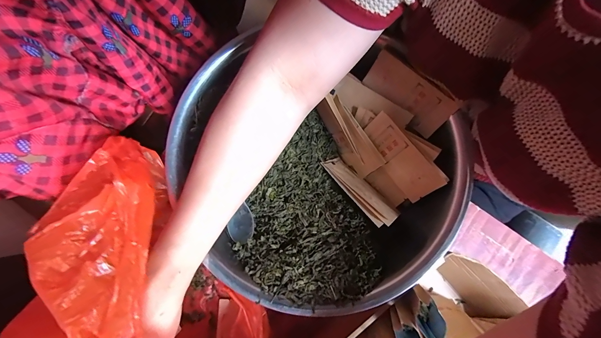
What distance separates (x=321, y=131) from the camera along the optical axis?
1.270 ft

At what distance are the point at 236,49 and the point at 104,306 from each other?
291mm

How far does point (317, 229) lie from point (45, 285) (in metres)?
0.243

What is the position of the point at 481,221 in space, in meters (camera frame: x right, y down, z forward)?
(0.262, 0.077, 0.396)

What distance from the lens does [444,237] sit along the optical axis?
300 mm

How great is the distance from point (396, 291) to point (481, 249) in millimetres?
184

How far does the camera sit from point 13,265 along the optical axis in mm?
585

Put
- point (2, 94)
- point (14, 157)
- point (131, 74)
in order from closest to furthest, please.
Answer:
point (2, 94)
point (14, 157)
point (131, 74)

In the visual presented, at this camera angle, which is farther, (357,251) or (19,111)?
(357,251)

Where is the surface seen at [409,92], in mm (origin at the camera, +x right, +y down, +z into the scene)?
(131, -93, 329)

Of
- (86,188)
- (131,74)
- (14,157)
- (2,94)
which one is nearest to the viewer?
(2,94)

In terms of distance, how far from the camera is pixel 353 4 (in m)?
0.204

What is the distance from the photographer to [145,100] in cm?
37.6

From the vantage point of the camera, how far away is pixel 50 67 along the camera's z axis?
10.02 inches

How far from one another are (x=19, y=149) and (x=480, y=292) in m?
0.541

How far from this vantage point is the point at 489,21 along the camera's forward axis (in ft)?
0.667

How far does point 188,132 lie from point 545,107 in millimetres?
337

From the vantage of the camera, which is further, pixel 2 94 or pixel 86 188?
pixel 86 188

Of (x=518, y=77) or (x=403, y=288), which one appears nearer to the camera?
(x=518, y=77)

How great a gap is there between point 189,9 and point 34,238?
283 mm

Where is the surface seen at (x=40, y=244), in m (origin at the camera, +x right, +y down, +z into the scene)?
(-0.214, 0.063, 0.225)

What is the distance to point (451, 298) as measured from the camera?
383 mm

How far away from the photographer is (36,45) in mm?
241
